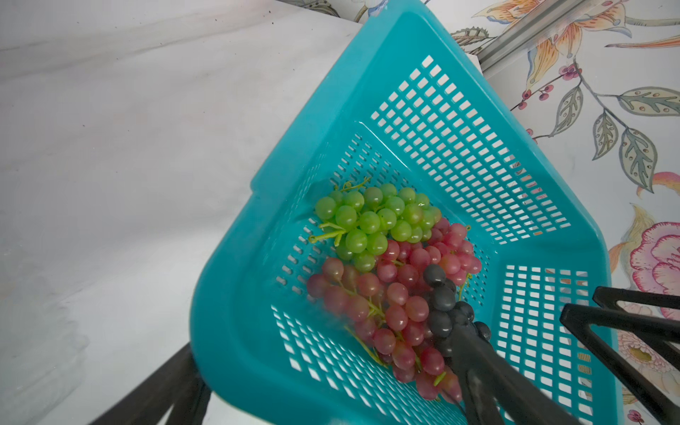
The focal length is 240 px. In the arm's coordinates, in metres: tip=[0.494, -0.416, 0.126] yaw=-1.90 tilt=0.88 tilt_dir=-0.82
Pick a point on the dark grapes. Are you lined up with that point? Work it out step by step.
Dark grapes: at (441, 305)
Where the gripper would land if lowered straight down: (268, 312)
Gap right in the image ≈ 0.124 m
Gap up in the image ≈ 0.003 m
Image right, in the arm's axes = (cos(yaw), sin(yaw)) = (cos(-1.90), sin(-1.90)) = (-0.323, -0.946)
Image up, in the arm's axes = (-sin(yaw), cos(yaw)) = (0.946, -0.323)
Move = gap right × image right + gap up × image up = 0.124 × (-0.323, -0.946) + 0.003 × (0.946, -0.323) = (-0.037, -0.118) m
New position = tip + move = (0.494, -0.416) + (-0.037, -0.118) = (0.457, -0.534) m
Distance to move = √((-0.037)² + (-0.118)²) = 0.124 m
Lined up (within 0.02 m)? 0.124 ≥ 0.02, so no
